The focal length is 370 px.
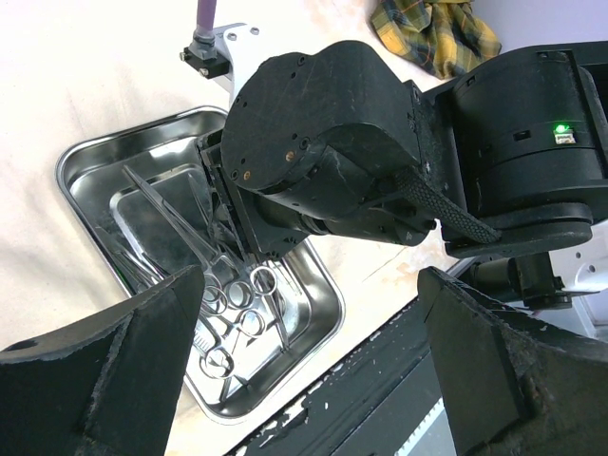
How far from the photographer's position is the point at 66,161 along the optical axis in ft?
0.86

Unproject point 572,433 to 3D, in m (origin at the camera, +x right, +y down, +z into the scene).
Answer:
(0.046, 0.036, 0.064)

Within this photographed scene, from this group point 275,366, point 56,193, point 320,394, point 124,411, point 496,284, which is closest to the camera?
point 124,411

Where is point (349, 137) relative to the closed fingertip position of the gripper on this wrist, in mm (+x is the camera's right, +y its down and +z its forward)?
(13, -50, -23)

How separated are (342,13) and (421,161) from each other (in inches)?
19.79

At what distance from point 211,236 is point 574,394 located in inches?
12.37

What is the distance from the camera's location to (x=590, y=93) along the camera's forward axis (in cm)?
14.4

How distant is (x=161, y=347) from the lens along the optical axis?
110 mm

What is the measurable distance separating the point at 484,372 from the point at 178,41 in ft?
1.35

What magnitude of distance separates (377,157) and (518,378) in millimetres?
88

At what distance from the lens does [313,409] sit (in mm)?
361

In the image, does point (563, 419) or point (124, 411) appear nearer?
point (563, 419)

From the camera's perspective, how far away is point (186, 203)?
1.123 ft

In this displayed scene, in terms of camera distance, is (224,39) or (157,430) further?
(224,39)

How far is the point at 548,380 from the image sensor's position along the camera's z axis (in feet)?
0.22

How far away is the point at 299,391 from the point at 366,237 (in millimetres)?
220

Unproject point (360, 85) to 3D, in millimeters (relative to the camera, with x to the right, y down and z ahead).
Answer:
(17, -47, 122)

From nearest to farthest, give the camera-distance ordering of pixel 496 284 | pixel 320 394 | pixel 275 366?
pixel 275 366 < pixel 320 394 < pixel 496 284

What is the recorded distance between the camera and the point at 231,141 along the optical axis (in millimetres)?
153

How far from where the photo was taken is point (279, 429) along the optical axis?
33.8cm

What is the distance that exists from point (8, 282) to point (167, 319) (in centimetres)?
21.8

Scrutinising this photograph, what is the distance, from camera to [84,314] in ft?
0.90

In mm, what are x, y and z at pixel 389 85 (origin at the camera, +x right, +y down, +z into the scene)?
(30, -54, 140)

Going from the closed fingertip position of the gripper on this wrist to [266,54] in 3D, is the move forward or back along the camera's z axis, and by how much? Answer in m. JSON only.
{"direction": "forward", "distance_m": 0.073}

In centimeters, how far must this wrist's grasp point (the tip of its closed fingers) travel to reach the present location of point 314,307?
23.8

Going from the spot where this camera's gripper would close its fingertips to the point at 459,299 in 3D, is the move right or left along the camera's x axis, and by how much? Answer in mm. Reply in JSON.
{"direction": "right", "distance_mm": 43}

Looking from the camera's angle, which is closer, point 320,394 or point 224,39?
point 224,39
